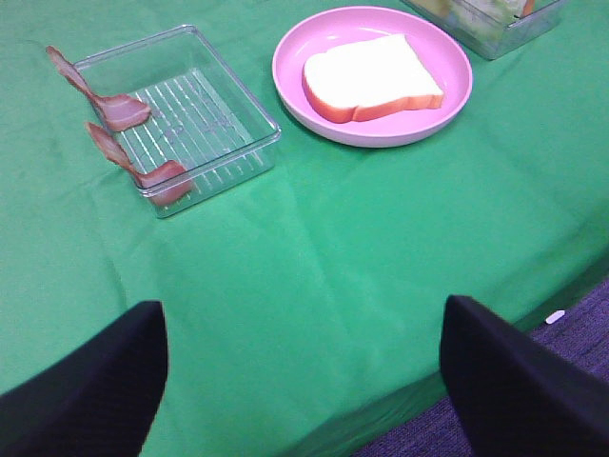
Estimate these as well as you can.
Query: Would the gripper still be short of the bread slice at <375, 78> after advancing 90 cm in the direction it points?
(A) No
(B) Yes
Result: (A)
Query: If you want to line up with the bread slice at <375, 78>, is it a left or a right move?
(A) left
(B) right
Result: (B)
